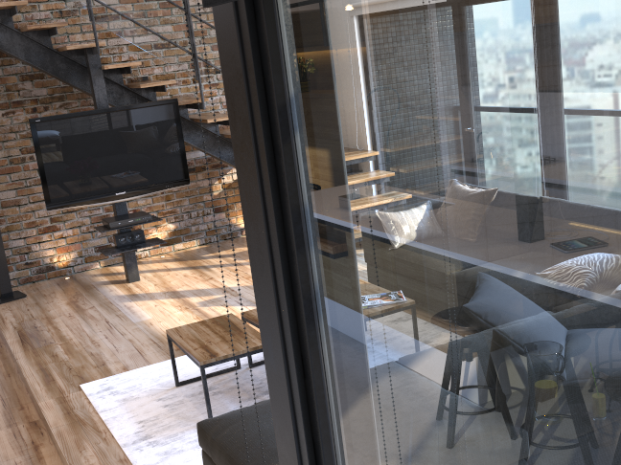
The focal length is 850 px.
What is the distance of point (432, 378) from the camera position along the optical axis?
1.08 meters

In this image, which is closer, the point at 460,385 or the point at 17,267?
the point at 460,385

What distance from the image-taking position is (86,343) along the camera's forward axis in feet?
19.6

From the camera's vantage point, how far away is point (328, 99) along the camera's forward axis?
119cm

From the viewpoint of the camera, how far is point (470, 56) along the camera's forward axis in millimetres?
877

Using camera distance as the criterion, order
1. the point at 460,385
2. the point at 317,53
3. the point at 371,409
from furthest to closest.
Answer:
the point at 371,409, the point at 317,53, the point at 460,385

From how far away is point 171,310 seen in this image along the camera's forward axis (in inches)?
256

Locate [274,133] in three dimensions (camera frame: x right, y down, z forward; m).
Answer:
(-0.06, -0.16, 1.33)

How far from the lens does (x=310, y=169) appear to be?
129 cm

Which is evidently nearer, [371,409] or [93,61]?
[371,409]

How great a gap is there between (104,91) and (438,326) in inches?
255

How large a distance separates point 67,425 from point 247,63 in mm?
3770

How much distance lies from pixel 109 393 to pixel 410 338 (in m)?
4.17

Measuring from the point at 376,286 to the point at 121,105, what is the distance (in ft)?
22.0

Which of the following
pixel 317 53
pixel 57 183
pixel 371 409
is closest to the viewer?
pixel 317 53

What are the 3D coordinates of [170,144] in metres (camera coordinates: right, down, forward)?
(-1.19, -0.74, 7.28)

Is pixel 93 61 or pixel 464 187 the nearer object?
pixel 464 187

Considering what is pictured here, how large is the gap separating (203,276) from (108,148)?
1.33 meters

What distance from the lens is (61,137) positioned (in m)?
6.89

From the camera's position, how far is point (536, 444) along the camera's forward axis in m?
0.91

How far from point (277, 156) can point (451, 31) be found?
500mm

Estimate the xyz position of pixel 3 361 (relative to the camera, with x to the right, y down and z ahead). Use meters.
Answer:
(-2.18, 0.92, 6.16)

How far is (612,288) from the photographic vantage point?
2.48 ft
